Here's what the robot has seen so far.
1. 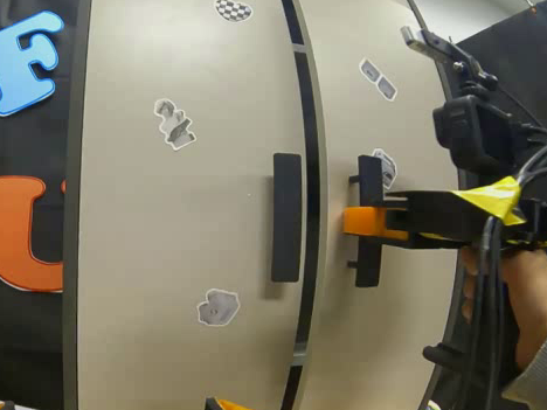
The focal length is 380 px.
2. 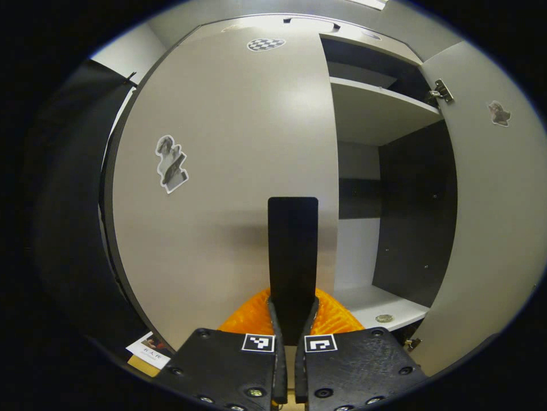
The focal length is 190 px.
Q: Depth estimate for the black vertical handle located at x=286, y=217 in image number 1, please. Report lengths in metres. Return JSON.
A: {"estimate_m": 0.370}
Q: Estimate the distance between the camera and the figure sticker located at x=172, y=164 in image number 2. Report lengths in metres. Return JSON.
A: {"estimate_m": 0.146}
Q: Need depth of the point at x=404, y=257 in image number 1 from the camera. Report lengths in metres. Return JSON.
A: {"estimate_m": 0.451}
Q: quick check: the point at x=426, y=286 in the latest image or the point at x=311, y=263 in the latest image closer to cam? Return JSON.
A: {"estimate": "point at x=311, y=263 in the latest image"}
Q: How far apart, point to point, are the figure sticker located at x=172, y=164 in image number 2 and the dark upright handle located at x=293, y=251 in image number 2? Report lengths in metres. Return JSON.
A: {"estimate_m": 0.135}
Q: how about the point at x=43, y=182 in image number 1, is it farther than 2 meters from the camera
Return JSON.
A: {"estimate": false}
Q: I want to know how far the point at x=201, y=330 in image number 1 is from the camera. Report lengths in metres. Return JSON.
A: {"estimate_m": 0.366}
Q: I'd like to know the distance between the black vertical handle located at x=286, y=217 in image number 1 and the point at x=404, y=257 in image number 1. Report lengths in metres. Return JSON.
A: {"estimate_m": 0.184}
